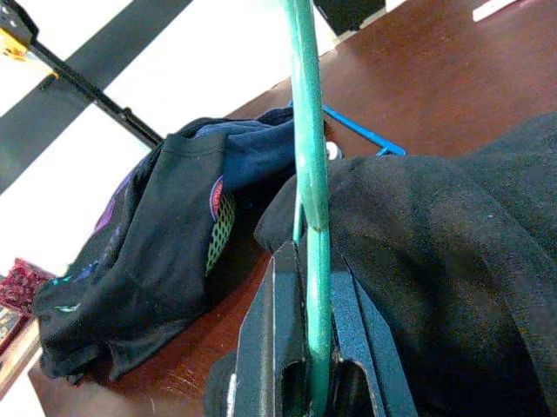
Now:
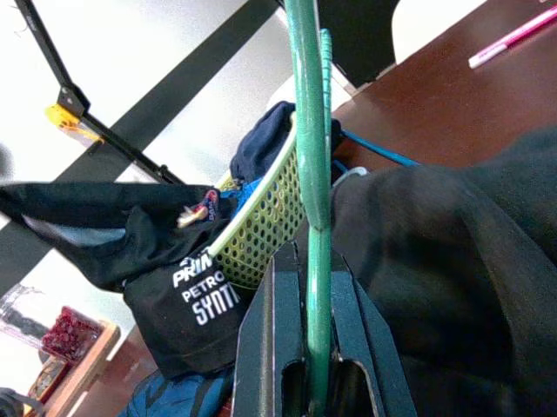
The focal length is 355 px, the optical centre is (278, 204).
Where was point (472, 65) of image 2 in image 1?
[476, 18]
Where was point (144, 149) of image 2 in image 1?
[106, 88]
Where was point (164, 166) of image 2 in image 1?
[128, 109]
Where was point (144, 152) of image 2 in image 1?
[105, 91]
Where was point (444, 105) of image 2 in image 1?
[440, 63]
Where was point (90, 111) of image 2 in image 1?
[38, 39]
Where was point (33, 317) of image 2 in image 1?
out of view
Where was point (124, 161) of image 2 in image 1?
[83, 100]
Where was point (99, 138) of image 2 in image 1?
[52, 72]
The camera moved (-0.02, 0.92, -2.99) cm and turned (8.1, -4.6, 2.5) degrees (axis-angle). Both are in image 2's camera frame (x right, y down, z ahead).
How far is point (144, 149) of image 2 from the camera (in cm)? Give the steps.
Same point in image 1: (106, 88)
Lens distortion: small
Without the rotation = (106, 88) rotated by (-8.1, 4.6, -2.5) degrees = (141, 151)
Shift in x = 141 - 144 = -3 px, too small to triangulate
Estimated depth: about 94.0 cm
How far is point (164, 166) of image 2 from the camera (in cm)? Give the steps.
Same point in image 1: (128, 109)
Lens distortion: small
Without the rotation = (128, 109) rotated by (-8.1, 4.6, -2.5) degrees = (161, 169)
Shift in x = 161 - 164 = -3 px, too small to triangulate
Estimated depth: about 96.5 cm
